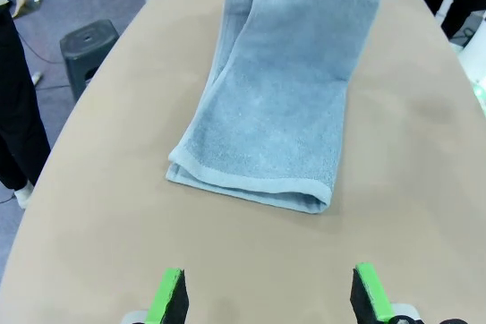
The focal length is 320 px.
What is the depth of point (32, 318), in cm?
22.7
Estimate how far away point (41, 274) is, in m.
0.25
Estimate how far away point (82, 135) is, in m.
0.34
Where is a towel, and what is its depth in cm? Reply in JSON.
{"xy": [262, 140], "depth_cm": 35.3}
